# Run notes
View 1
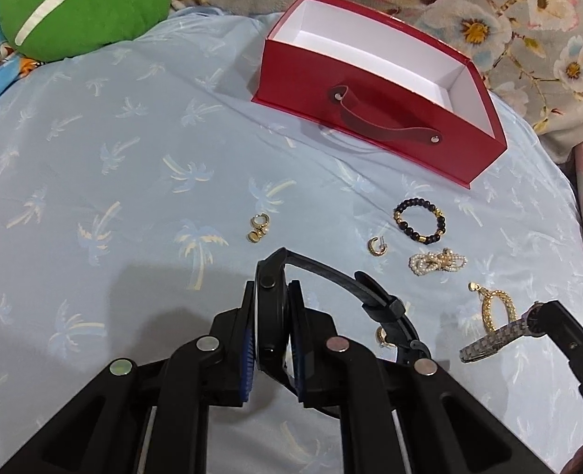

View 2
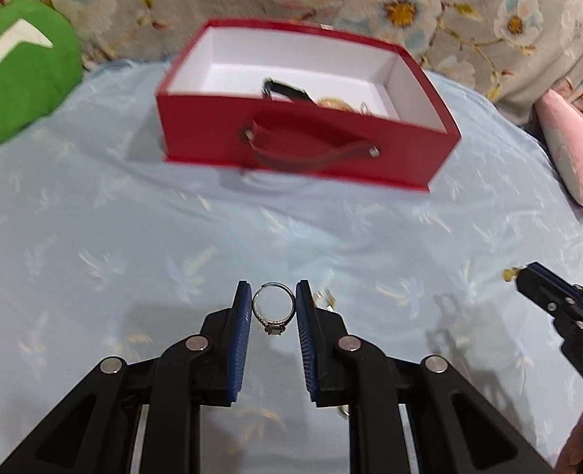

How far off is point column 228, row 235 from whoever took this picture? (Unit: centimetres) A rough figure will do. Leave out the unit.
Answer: 25
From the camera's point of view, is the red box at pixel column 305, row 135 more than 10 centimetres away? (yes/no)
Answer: Yes.
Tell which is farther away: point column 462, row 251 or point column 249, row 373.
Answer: point column 462, row 251
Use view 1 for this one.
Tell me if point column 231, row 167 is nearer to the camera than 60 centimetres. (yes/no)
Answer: Yes.
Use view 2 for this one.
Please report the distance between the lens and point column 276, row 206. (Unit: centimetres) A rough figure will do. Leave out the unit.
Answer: 28
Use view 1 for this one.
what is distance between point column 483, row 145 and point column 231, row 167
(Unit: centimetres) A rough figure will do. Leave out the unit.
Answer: 30
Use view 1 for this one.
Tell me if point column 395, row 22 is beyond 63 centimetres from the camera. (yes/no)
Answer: No.
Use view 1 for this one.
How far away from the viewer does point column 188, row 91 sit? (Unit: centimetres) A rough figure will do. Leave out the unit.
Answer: 30
